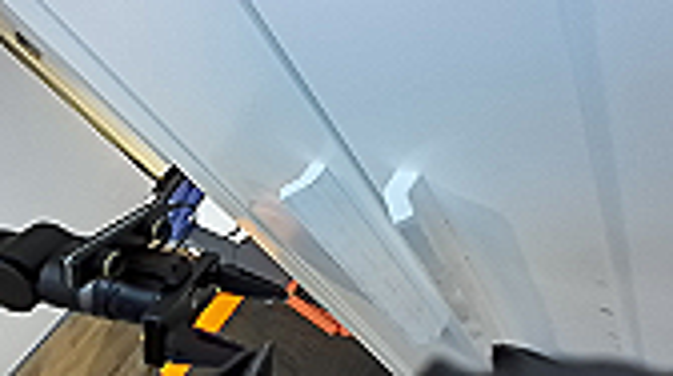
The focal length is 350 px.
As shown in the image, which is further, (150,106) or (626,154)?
(150,106)

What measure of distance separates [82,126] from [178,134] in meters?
1.810

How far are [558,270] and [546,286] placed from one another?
0.063 feet

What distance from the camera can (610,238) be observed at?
12.6cm

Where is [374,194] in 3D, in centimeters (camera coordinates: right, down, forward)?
(2.8, 0.2, 20.3)

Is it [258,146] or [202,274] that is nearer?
[258,146]

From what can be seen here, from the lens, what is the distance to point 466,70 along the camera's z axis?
4.34 inches

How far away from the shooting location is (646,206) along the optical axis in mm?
108

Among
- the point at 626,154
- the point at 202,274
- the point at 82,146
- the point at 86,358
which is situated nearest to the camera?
the point at 626,154

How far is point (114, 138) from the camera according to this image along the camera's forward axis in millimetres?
1858

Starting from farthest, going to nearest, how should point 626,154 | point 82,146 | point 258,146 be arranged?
1. point 82,146
2. point 258,146
3. point 626,154

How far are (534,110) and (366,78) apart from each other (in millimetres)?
61

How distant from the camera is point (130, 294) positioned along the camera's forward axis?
304 millimetres

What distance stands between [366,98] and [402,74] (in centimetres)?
2.4

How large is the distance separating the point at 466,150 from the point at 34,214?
6.970 ft

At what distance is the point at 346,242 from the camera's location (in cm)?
23.6

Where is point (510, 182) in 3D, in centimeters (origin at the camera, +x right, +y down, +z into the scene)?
(7.1, -0.3, 13.5)

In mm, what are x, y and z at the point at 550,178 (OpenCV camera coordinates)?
(78, -5, 122)

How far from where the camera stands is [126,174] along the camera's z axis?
75.93 inches

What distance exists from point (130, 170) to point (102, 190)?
174 millimetres

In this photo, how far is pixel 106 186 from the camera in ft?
6.129

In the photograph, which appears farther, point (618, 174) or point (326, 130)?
point (326, 130)

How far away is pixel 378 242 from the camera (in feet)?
0.800
